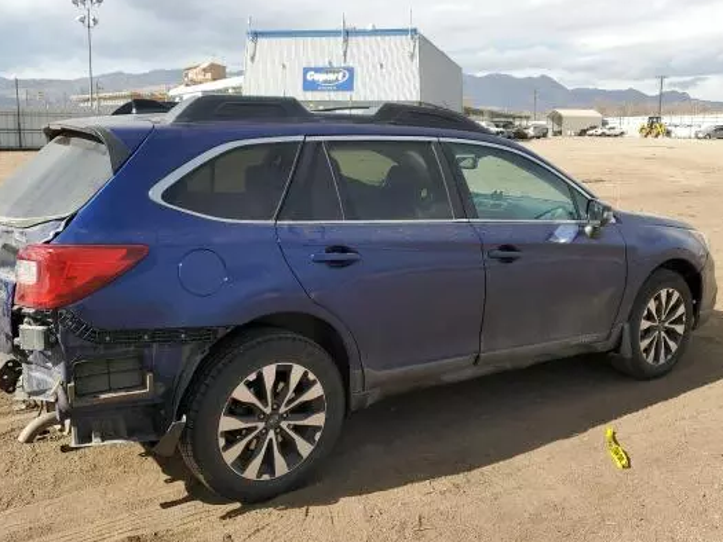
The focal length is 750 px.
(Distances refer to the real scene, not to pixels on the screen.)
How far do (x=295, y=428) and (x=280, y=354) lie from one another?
15.8 inches

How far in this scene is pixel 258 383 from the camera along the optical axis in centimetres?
342

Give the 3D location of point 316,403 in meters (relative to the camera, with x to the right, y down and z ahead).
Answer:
(-0.22, 0.64, 3.62)

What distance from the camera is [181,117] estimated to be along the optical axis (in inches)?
141

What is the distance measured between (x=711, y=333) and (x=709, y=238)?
5.60 metres

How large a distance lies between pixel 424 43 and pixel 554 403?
37.6 m

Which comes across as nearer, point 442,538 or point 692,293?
point 442,538

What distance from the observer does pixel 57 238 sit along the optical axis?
3.07 metres

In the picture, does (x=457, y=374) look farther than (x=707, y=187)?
No

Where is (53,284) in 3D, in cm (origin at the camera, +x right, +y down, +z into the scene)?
(-125, 5, 302)

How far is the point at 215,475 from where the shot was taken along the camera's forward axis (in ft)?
11.1

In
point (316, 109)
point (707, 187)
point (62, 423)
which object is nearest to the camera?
point (62, 423)

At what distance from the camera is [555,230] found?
4.54 meters

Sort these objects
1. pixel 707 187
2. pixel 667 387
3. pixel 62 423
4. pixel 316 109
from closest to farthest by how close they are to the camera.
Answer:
pixel 62 423 → pixel 316 109 → pixel 667 387 → pixel 707 187

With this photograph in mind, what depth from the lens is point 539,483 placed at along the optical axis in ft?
12.4

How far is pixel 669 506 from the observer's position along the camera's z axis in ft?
11.7

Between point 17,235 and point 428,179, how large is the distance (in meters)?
2.11

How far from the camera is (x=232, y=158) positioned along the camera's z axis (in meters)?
3.54

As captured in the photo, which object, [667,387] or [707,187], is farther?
[707,187]

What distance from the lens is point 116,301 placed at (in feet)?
10.1

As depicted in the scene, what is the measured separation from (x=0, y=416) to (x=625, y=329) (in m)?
3.97

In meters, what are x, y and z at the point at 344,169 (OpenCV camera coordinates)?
(-0.09, -0.52, 3.86)

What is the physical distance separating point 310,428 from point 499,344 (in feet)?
4.23
